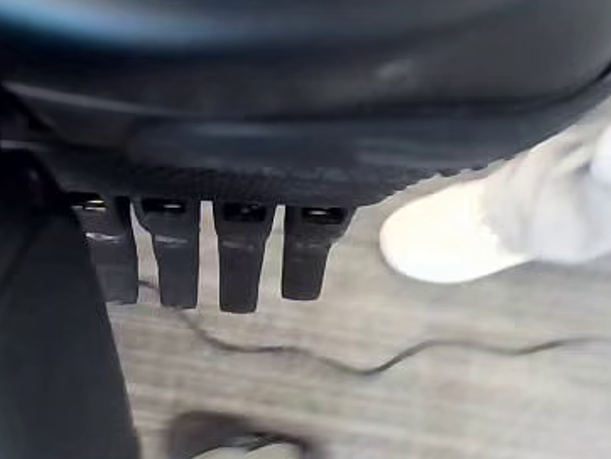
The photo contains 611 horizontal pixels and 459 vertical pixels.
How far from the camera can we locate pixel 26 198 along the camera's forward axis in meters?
0.057

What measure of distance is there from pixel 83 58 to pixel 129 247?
0.087m

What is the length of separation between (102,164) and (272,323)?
1.670 ft

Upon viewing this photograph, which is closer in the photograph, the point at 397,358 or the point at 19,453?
the point at 19,453

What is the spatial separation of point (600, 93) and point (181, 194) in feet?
0.215

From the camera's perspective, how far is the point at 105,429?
0.070 m

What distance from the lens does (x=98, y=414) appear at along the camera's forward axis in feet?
0.223

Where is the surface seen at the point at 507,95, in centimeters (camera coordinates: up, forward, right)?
(1.6, 6.7, 2.4)

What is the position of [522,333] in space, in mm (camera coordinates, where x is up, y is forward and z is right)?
(-117, 593, 238)

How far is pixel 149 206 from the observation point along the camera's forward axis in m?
0.115

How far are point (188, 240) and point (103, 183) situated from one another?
0.054 meters

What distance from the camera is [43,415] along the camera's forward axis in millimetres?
56

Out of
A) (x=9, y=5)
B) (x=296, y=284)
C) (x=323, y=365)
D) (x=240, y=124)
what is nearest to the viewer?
(x=9, y=5)

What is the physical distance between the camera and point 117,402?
75 mm

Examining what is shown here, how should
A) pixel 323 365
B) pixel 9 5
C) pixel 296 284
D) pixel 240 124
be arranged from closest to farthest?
pixel 9 5
pixel 240 124
pixel 296 284
pixel 323 365

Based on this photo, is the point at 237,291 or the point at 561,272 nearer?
the point at 237,291

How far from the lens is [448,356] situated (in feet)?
1.900

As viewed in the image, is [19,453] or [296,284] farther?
[296,284]

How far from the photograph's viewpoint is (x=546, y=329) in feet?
1.957

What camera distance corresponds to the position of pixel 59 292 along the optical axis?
0.199ft

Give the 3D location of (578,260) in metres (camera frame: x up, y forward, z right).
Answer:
(-0.037, 0.607, 0.299)

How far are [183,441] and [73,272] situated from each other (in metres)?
0.526

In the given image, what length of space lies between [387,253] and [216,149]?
547mm
